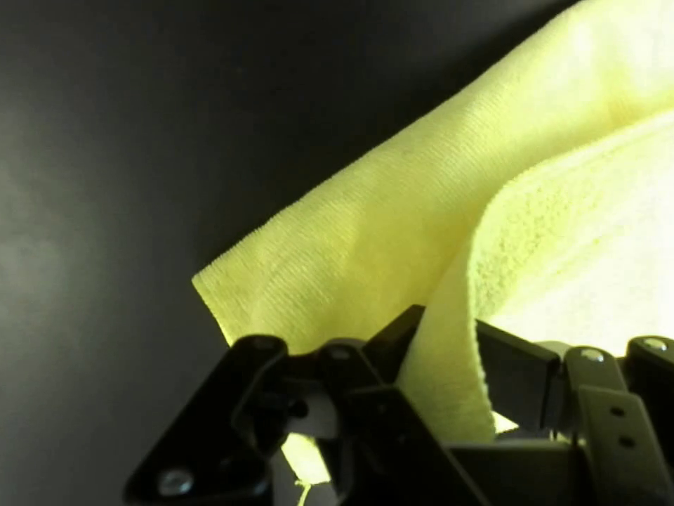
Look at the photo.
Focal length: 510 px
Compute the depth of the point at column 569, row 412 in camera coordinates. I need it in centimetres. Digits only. 9.5
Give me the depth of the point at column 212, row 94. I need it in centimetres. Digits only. 20.8
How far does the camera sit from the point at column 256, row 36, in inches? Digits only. 7.9
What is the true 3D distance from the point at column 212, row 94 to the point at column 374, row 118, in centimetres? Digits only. 6.7
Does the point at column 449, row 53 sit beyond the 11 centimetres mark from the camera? Yes.
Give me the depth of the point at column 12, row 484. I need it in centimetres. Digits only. 27.3
